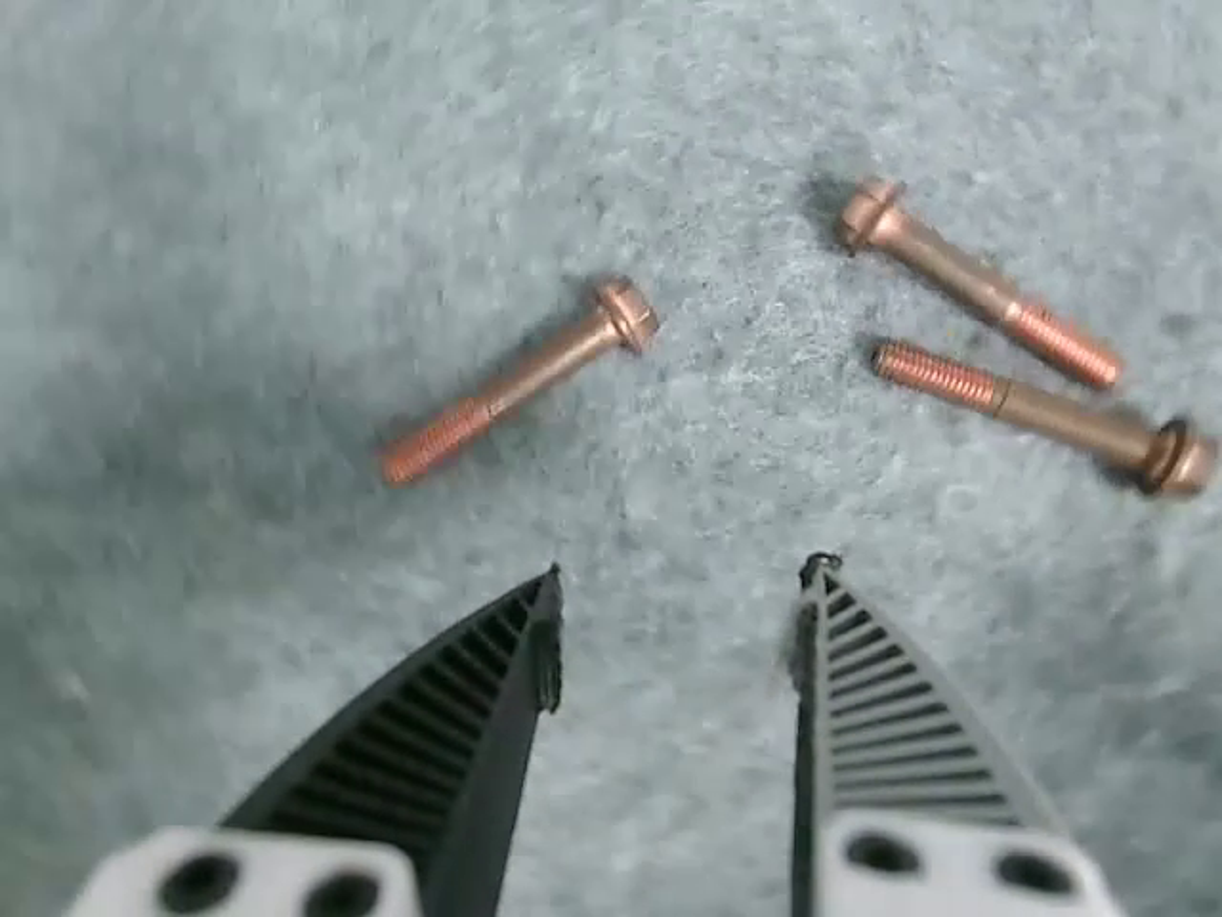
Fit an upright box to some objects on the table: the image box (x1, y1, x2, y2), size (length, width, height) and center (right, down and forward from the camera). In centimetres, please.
copper bolt: [382, 279, 659, 485], [7.4, 1.6, 1.5], [-2.4, -1.7, 20.6] cm

